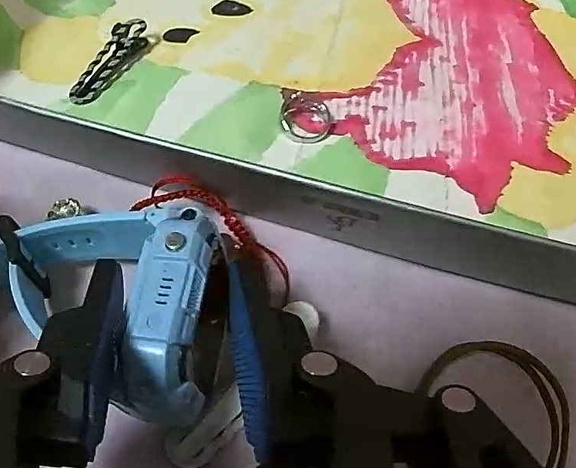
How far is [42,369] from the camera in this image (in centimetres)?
7.2

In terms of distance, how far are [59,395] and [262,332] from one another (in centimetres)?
4.1

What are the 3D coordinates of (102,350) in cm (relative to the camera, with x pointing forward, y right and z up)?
(8.4, -3.4, -2.3)

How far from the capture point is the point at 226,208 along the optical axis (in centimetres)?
15.5

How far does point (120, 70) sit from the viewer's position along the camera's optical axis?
0.200 m

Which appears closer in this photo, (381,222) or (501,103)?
(381,222)

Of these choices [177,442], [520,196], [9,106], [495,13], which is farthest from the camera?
[495,13]

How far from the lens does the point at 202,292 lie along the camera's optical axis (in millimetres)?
107

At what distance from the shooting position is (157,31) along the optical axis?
224 millimetres

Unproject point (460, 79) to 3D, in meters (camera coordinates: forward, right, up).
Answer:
(0.218, 0.090, 0.071)

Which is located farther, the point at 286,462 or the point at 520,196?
the point at 520,196

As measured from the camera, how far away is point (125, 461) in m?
0.114

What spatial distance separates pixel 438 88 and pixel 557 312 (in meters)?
0.117

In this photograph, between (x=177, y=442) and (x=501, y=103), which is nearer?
(x=177, y=442)

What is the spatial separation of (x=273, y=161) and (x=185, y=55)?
80mm

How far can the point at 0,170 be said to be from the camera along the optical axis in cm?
16.5

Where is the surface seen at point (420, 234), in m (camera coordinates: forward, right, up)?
(0.137, 0.040, -0.001)

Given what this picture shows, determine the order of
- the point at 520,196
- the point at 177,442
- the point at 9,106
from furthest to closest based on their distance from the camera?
the point at 520,196 → the point at 9,106 → the point at 177,442

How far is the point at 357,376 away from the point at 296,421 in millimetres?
15

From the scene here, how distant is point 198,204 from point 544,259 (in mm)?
115

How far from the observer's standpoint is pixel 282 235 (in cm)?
16.0

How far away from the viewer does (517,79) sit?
22.8 cm

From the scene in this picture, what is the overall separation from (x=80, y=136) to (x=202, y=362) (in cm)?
8.5
